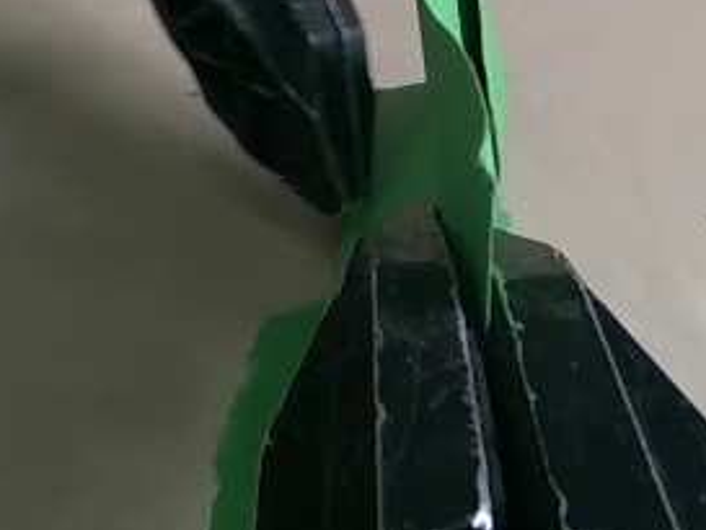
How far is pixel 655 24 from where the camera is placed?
0.286 meters

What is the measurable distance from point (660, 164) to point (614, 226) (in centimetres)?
3.3

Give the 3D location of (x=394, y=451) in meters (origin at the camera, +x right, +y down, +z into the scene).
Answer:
(0.003, 0.011, 0.063)

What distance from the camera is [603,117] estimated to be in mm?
241

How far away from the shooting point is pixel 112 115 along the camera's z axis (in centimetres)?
19.4

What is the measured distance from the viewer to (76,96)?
195mm

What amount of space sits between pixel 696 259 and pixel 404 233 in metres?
0.145

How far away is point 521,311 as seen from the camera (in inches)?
2.96

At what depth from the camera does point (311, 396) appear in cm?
6.9

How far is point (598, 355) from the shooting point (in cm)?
7.2

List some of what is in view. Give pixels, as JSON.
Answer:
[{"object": "paper", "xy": [451, 96]}]

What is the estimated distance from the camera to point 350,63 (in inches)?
5.96

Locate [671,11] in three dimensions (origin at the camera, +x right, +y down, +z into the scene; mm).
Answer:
(96, -76, 297)

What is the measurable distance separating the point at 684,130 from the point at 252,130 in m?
0.133
